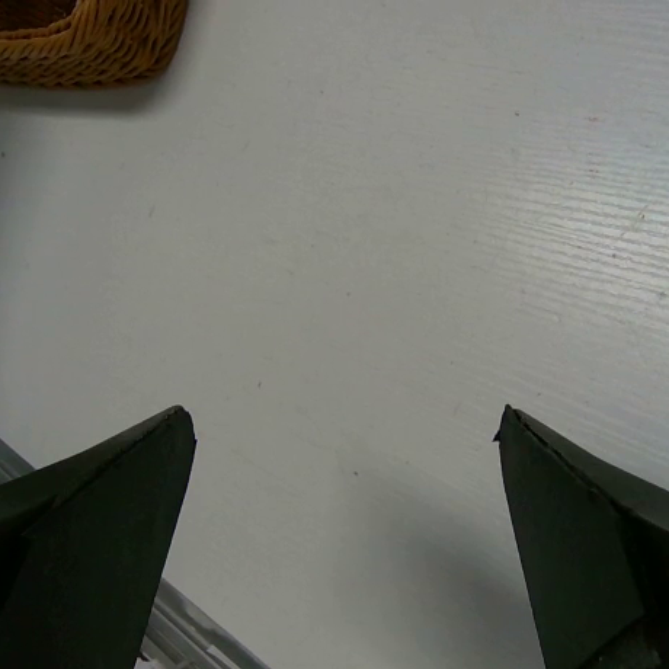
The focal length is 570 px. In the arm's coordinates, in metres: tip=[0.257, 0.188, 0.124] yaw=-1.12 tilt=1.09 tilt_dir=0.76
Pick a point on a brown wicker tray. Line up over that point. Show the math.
Brown wicker tray: pixel (31, 42)
Where the gripper would land: (486, 422)
Gap right in the image ≈ -0.246 m
Gap up in the image ≈ 0.220 m
Image right, in the arm's axes = (cos(yaw), sin(yaw)) = (cos(-1.12), sin(-1.12)) = (0.436, -0.900)
Image up, in the arm's axes = (-sin(yaw), cos(yaw)) = (0.900, 0.436)
Move = gap right × image right + gap up × image up = -0.246 × (0.436, -0.900) + 0.220 × (0.900, 0.436) = (0.091, 0.317) m
Target = tip + move = (0.257, 0.188) + (0.091, 0.317) = (0.348, 0.505) m
Length of the move = √(0.091² + 0.317²) = 0.330 m
Already lined up (within 0.02 m)? 0.330 ≥ 0.02, so no
